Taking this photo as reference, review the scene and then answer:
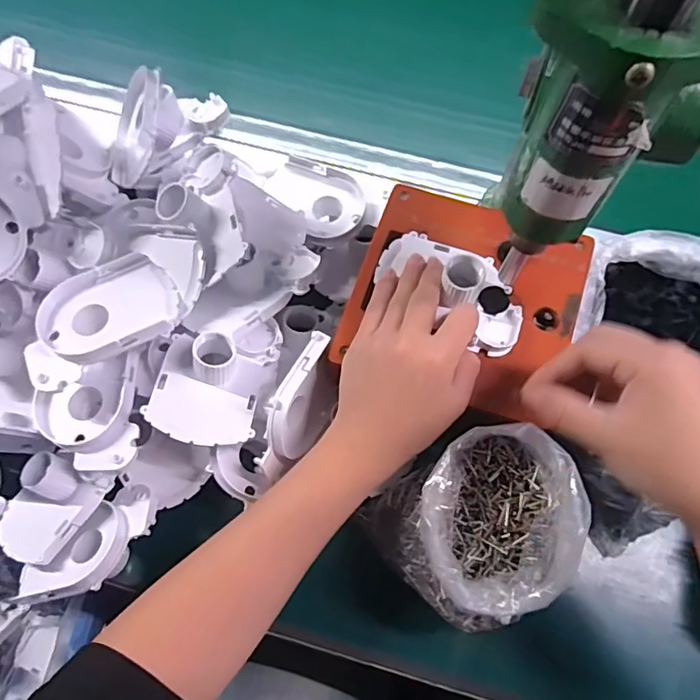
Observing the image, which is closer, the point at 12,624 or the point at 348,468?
the point at 348,468

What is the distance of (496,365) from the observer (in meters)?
0.355

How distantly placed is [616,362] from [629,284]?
188 mm

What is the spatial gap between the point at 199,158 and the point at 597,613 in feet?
1.415

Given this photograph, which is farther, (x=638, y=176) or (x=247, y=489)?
(x=638, y=176)

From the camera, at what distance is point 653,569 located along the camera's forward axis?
14.25 inches

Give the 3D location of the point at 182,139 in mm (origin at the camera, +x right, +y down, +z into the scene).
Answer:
(-134, -161, 449)

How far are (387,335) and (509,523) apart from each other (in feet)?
0.466

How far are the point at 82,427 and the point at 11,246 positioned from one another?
12.7 cm

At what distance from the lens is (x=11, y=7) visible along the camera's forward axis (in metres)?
1.424

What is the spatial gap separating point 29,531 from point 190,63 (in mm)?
1777

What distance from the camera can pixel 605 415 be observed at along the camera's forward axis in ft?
0.843

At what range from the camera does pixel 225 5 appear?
1.753 meters

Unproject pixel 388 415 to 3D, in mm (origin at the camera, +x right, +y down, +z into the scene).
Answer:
(23, 42, 312)

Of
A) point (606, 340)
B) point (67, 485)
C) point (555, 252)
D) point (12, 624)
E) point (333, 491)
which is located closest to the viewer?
point (606, 340)

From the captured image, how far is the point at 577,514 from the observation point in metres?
0.316

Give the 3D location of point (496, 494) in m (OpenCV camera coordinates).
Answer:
(0.096, 0.098, 0.338)

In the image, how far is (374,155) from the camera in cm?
50.9

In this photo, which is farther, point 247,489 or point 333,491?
point 247,489

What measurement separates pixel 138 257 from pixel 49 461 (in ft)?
0.488

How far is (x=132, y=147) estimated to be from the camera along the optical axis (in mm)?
450

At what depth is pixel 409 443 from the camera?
317 millimetres

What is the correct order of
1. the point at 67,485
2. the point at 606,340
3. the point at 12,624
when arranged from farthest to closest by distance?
the point at 12,624 > the point at 67,485 > the point at 606,340
